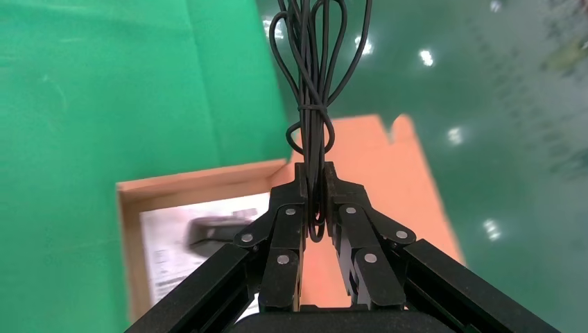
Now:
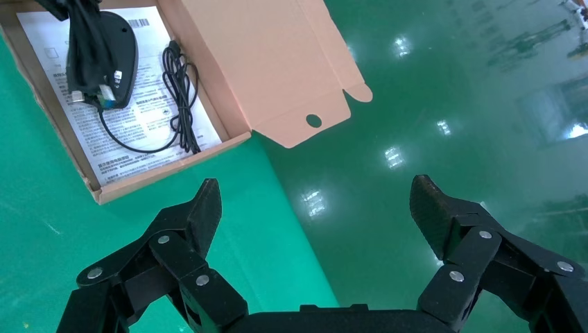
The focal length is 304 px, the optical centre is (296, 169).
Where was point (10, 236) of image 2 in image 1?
out of view
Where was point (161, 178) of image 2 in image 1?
out of view
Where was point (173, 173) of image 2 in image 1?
out of view
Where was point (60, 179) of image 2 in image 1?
out of view
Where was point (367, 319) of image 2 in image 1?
on the gripper
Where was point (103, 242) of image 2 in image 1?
out of view
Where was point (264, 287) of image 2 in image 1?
out of view
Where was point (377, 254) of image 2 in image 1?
out of view
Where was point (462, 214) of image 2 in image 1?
on the gripper
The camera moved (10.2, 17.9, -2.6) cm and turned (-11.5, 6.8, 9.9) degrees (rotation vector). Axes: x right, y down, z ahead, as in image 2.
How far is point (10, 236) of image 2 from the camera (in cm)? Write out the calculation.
Same point in image 1: out of view, so can't triangulate
Estimated depth ≈ 26.7 cm
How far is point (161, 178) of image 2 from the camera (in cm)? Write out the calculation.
Same point in image 1: out of view, so can't triangulate
Estimated depth ≈ 34.3 cm
